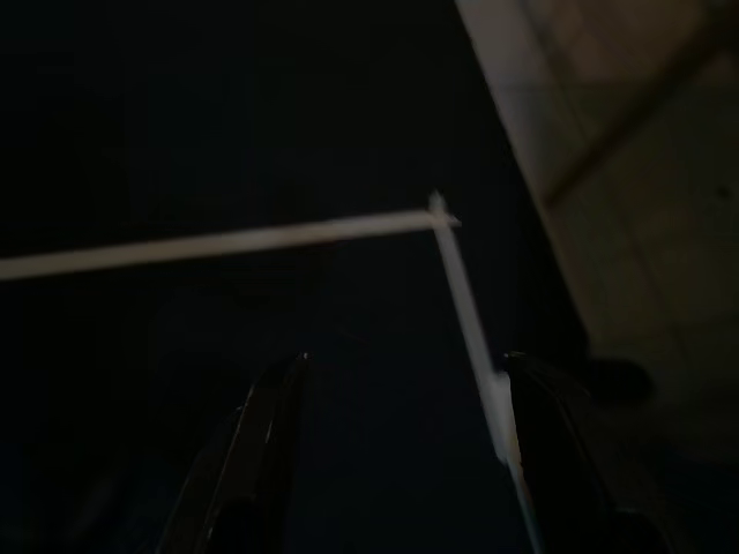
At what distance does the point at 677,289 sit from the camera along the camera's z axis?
0.879m

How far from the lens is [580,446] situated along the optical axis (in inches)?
2.96

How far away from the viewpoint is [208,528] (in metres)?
0.063

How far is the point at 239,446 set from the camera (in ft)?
0.247

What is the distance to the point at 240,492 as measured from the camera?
6.7cm

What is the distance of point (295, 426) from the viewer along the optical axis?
92 mm

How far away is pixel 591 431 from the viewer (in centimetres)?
7.8

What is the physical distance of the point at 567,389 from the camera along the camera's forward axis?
0.088 meters

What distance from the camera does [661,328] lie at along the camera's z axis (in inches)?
33.72
